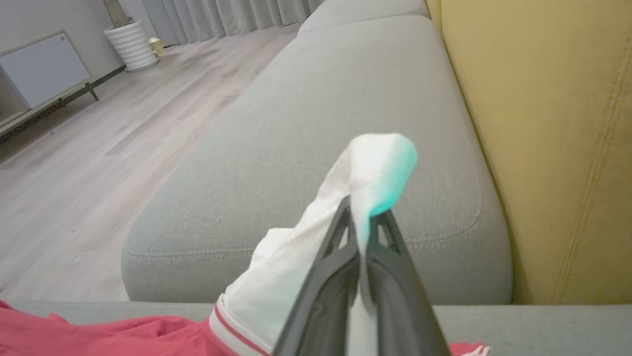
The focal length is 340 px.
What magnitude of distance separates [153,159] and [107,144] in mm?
476

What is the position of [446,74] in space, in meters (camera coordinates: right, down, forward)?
(0.290, -0.231, 0.726)

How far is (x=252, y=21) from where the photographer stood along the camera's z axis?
3591mm

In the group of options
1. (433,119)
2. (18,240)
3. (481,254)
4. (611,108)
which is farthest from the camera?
(18,240)

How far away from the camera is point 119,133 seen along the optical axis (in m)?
1.962

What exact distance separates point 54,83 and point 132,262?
7.930ft

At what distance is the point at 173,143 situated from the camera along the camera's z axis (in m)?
1.676

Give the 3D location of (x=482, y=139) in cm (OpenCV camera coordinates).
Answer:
(28.7, -6.6, 55.7)

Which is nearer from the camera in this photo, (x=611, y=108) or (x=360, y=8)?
(x=611, y=108)

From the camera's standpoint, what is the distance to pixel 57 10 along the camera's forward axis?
9.079ft

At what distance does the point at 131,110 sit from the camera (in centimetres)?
228.1

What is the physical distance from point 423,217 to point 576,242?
159 millimetres

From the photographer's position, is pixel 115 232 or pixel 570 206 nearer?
pixel 570 206

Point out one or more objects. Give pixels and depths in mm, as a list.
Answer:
- low cabinet [42,67]: 2271 mm

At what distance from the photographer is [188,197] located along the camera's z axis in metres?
0.544

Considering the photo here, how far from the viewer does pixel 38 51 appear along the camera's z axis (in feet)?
7.374

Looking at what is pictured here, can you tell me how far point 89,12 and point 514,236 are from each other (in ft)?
12.068

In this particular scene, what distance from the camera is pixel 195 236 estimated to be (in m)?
0.484
